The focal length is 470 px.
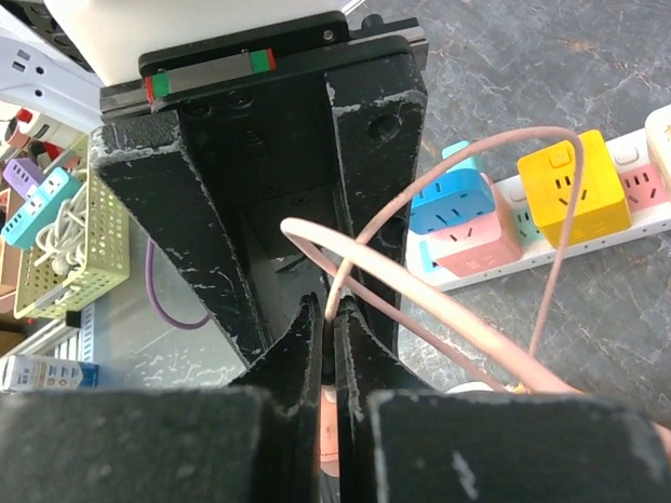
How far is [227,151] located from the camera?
121 mm

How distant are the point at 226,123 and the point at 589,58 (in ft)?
1.46

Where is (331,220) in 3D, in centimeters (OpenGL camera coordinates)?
(-0.2, 1.1, -16.2)

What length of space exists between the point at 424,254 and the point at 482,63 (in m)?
0.23

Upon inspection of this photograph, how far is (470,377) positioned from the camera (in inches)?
16.24

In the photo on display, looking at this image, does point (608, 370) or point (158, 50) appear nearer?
point (158, 50)

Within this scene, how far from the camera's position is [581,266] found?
38.7 centimetres

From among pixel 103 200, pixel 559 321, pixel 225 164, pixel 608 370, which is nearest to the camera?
pixel 225 164

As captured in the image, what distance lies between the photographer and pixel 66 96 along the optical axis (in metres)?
0.40

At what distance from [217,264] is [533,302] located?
1.127ft

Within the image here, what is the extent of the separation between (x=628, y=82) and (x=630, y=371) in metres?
0.25

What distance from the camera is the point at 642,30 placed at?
41.5 centimetres

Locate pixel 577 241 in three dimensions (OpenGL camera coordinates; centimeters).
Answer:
(18.7, 0.8, -36.0)

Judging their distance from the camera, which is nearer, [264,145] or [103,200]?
[264,145]

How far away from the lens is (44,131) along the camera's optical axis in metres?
0.85

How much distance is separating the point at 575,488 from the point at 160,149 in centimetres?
9.4

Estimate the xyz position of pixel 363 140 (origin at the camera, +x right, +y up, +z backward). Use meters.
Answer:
(0.006, 0.025, -0.107)

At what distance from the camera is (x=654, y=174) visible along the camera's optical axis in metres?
0.35

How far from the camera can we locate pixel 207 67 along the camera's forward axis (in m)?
0.11

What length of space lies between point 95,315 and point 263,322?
0.77m

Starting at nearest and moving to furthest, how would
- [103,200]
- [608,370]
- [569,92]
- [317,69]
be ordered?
[317,69]
[608,370]
[569,92]
[103,200]

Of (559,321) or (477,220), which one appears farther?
(559,321)

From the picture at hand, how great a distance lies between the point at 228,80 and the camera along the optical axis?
0.10 m
